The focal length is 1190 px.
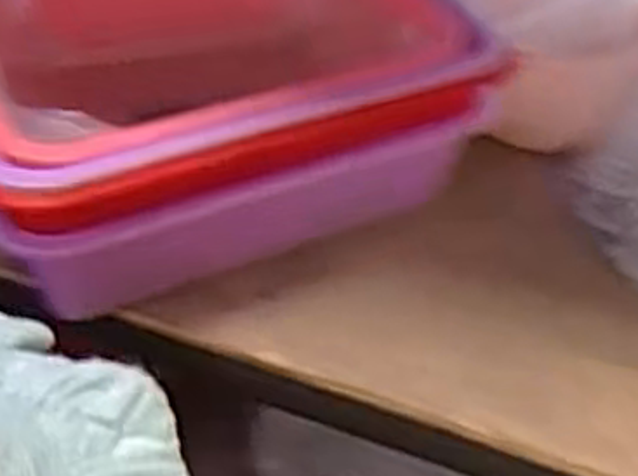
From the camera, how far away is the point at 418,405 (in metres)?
0.599

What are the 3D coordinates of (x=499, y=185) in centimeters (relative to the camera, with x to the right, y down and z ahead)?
(11.3, -3.3, 74.5)

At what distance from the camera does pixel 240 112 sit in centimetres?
58.6

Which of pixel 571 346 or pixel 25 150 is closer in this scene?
pixel 25 150

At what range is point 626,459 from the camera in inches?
22.74

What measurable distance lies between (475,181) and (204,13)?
20.0cm

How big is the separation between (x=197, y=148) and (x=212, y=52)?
15.6 cm

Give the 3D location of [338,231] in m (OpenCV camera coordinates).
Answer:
(0.011, -0.004, 0.683)

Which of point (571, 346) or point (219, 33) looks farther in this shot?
point (219, 33)

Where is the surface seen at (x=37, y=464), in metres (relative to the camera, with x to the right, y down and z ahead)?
(-0.054, 0.043, 0.226)

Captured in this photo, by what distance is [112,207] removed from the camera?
0.564 m

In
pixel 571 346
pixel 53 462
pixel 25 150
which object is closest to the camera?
pixel 53 462

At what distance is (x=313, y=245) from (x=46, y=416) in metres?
0.447

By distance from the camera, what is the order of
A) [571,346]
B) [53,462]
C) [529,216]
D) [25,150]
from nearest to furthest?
[53,462]
[25,150]
[571,346]
[529,216]

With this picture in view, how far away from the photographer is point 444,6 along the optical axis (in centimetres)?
70.4

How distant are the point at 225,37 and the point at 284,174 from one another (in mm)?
150

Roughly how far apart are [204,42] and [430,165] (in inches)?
6.24

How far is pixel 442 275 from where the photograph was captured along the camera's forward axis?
2.177ft

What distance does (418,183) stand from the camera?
0.685 meters

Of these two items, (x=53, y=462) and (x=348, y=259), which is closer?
(x=53, y=462)

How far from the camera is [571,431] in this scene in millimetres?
589

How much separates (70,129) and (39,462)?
0.375 metres

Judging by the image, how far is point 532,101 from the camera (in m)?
0.744
